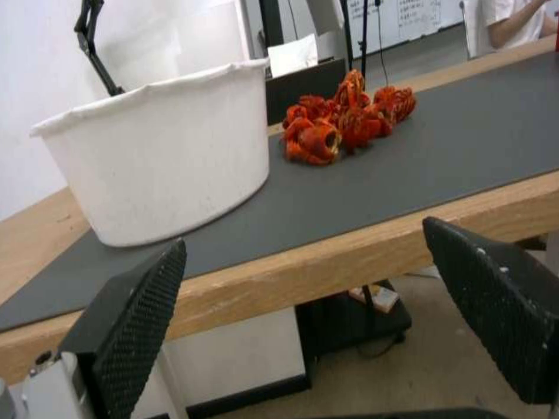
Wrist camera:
- the spot at pixel (449, 243) or the spot at pixel (122, 169) farther away: spot at pixel (122, 169)
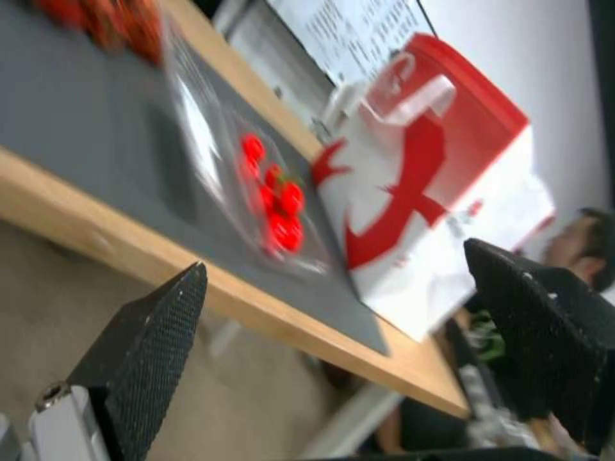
- the spot at pixel (302, 222) or the spot at pixel (388, 426) farther away: spot at pixel (388, 426)
